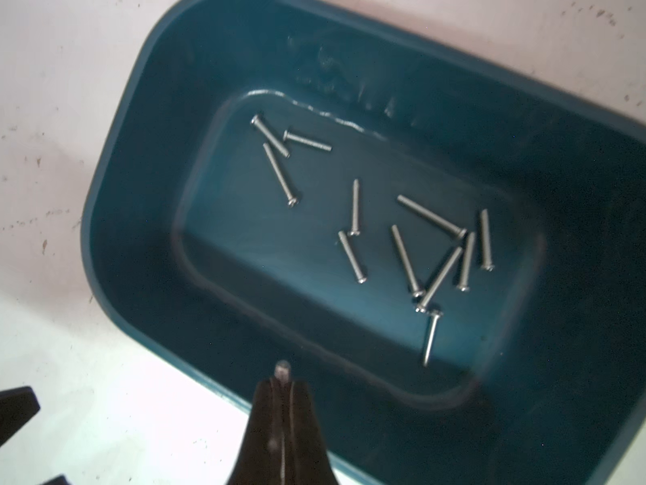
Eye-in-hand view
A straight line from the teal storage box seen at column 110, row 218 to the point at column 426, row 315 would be 0.197 m long.
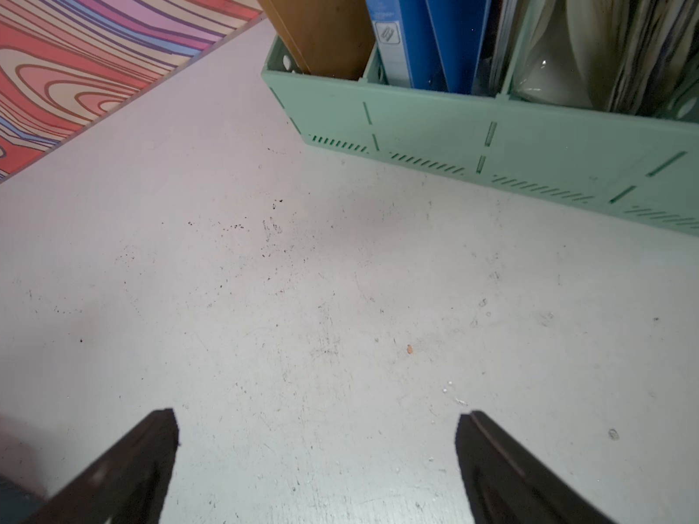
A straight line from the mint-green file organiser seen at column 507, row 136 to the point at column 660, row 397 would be 0.182 m long.
